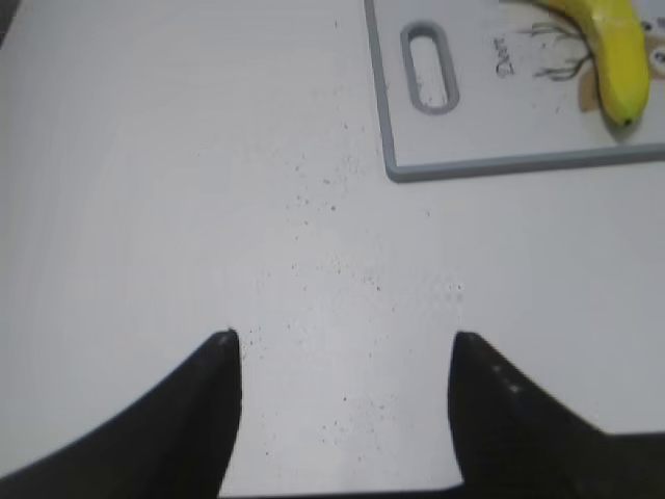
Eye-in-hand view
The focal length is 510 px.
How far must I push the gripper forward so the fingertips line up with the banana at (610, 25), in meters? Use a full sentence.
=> Counting only the direction the gripper points, the banana at (610, 25) is ahead of the jaw tips by 0.346 m.
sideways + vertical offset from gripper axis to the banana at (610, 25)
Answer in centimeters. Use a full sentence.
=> The gripper should go 21.7 cm to the right and 8.5 cm up.
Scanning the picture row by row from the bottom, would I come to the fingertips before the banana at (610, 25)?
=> Yes.
